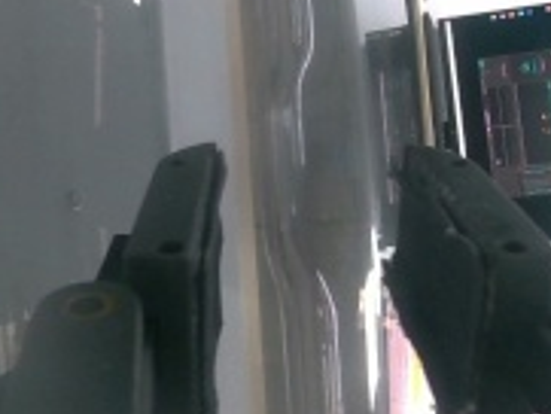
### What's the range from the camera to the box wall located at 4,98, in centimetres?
It's about 19 centimetres away.

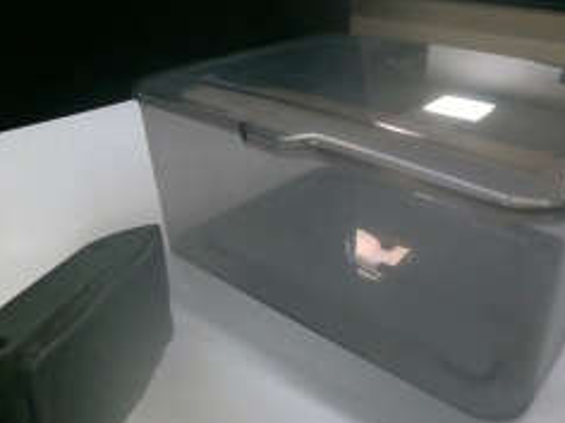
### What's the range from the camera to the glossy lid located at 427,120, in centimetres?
It's about 20 centimetres away.

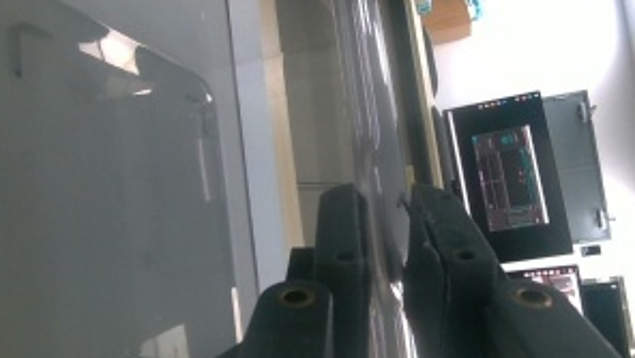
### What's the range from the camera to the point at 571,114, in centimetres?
It's about 369 centimetres away.

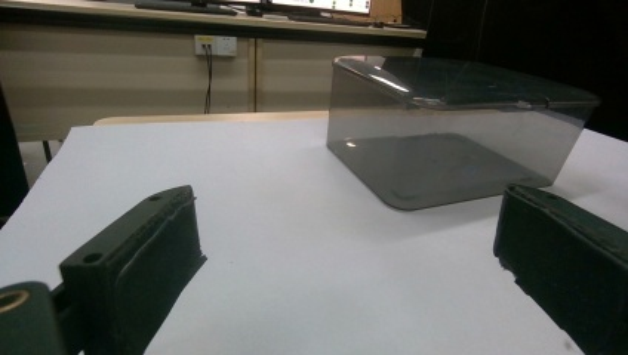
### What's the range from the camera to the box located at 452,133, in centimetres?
It's about 26 centimetres away.

